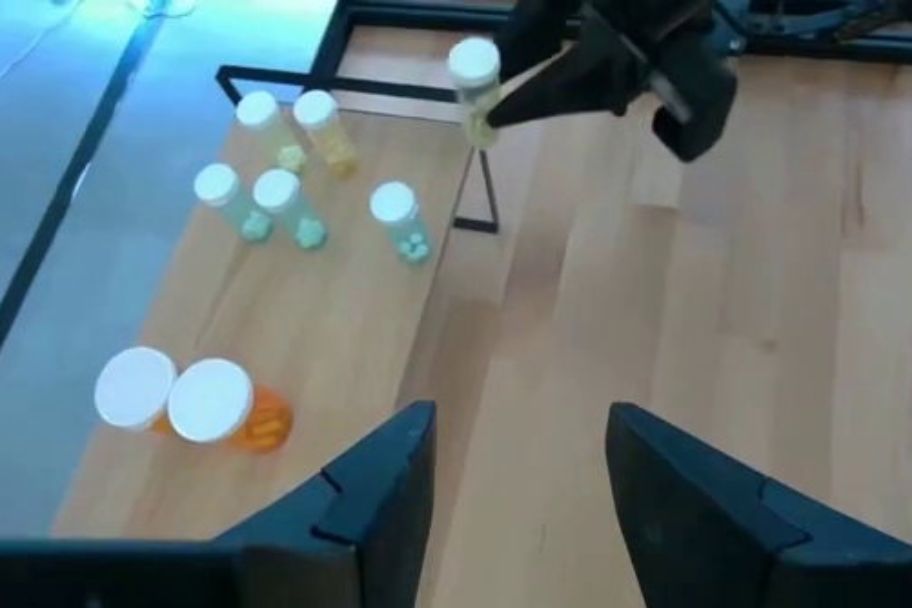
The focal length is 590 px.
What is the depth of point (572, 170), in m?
0.581
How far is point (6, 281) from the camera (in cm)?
161.6
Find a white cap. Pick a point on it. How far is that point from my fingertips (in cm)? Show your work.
Where the fingertips would meet: at (523, 437), depth ≈ 11.0 cm
White cap: at (133, 383), depth ≈ 32.4 cm
Forward = object depth − fingertip depth = 32.4 − 11.0 = 21.4 cm
Right of the fingertips ≈ -19.6 cm
Down from the fingertips ≈ 0.8 cm
Straight-line distance = √(forward² + right² + down²) = √(21.4² + (-19.6)² + 0.8²) = 29.0 cm
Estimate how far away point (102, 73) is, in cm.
187.3
